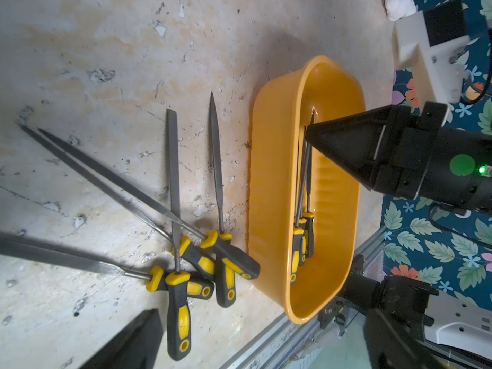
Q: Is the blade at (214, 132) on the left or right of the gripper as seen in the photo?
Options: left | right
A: left
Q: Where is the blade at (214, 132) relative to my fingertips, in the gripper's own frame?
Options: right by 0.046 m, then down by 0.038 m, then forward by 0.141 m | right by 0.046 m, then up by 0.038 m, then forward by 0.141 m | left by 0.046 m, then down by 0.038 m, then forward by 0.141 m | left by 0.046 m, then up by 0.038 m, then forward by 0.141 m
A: left by 0.046 m, then up by 0.038 m, then forward by 0.141 m
